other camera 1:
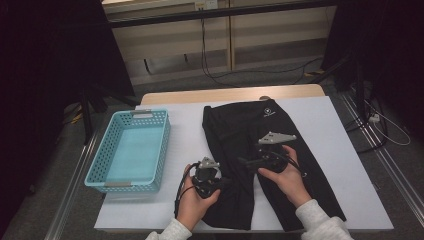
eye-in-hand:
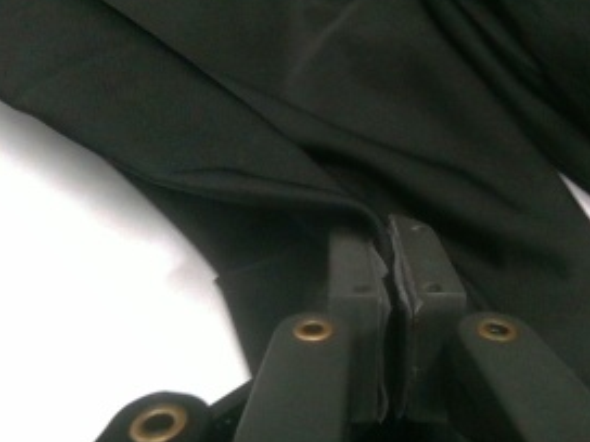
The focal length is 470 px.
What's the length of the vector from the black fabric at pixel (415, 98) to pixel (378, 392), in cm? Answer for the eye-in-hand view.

13.6 cm

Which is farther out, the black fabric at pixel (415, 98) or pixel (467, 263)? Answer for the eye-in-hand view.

the black fabric at pixel (415, 98)

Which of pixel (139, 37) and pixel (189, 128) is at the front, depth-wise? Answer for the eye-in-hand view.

pixel (189, 128)

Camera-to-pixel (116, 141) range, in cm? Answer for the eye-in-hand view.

12.7 cm

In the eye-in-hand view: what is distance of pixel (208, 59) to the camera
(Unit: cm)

17.0 cm

